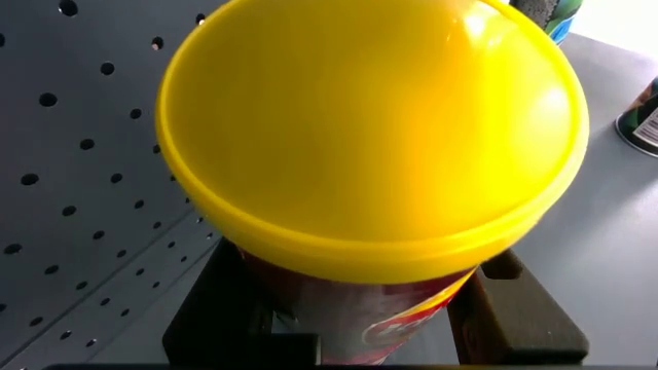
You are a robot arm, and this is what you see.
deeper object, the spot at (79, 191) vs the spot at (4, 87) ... The spot at (79, 191)
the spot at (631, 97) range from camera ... 0.360 m
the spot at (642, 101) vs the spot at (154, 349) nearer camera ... The spot at (154, 349)
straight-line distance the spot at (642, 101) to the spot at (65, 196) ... 0.448 m
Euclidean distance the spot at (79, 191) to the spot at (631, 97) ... 0.502 m
